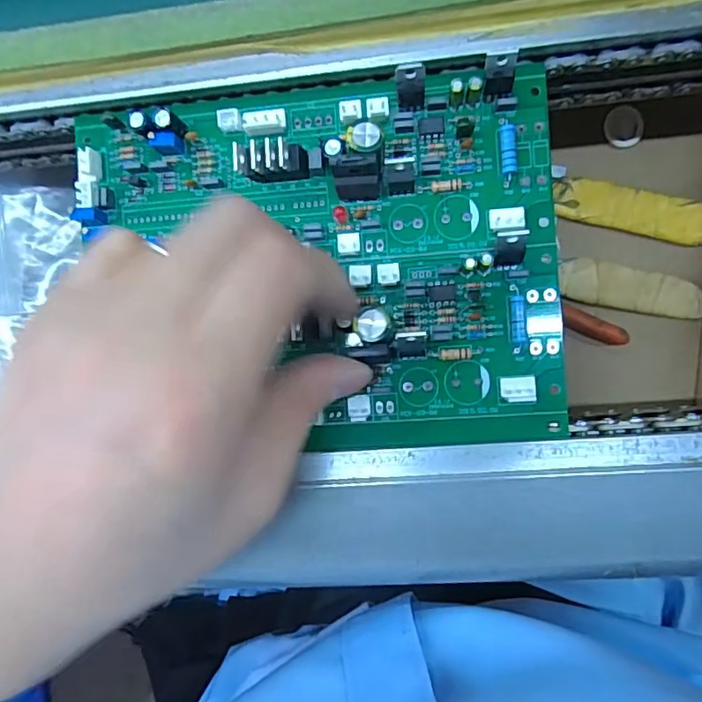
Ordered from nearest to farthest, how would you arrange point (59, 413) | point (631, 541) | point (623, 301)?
1. point (59, 413)
2. point (631, 541)
3. point (623, 301)

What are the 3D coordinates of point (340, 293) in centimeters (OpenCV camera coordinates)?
(-0.3, -1.6, 15.8)

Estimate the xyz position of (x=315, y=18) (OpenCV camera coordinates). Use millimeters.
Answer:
(-12, -114, 192)

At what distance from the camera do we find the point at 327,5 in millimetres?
192

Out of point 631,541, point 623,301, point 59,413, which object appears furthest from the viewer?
point 623,301

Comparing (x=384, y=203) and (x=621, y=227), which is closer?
(x=384, y=203)

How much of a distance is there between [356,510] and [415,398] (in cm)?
4.5

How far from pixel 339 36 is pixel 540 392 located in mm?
144

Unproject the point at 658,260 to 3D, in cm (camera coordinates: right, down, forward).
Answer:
(15.9, -4.7, 28.9)

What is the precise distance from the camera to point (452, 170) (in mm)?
203

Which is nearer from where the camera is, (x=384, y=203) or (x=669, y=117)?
(x=384, y=203)

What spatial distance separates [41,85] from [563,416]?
0.755ft

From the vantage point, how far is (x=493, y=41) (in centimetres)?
19.7

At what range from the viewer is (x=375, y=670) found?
0.625ft

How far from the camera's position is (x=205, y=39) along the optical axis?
197mm

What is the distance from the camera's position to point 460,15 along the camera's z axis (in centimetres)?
19.2

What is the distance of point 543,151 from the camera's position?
0.199 metres

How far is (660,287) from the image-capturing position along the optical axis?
285mm

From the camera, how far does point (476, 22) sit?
194 millimetres

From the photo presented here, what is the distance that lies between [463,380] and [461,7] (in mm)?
129

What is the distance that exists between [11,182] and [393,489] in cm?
25.1

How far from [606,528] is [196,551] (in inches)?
5.14

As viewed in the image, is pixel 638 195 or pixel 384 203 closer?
pixel 384 203
